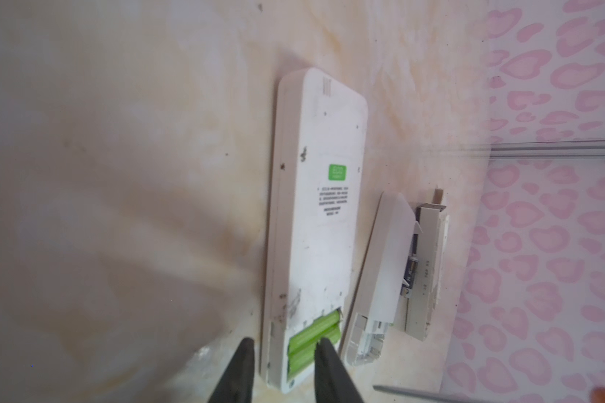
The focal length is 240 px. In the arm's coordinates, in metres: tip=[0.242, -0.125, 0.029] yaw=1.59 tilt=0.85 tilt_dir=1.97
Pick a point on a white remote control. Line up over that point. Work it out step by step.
White remote control: pixel (318, 221)
Going straight down, the gripper lands at: (243, 327)
Error right in the picture ≈ 0.030 m
Error up in the picture ≈ 0.043 m
Picture right, in the arm's axes = (cos(yaw), sin(yaw)) = (cos(1.59), sin(1.59)) = (-0.019, 1.000)
Picture up, in the arm's axes = (-sin(yaw), cos(yaw)) = (-1.000, -0.019)
Move = error right × picture right + error up × picture up = 0.030 × (-0.019, 1.000) + 0.043 × (-1.000, -0.019) = (-0.044, 0.029) m
New position = tip + move = (0.242, -0.125) + (-0.044, 0.029) = (0.198, -0.096) m
Distance to move = √((-0.044)² + 0.029²) = 0.053 m
Lined up already (within 0.02 m)? 0.053 ≥ 0.02, so no
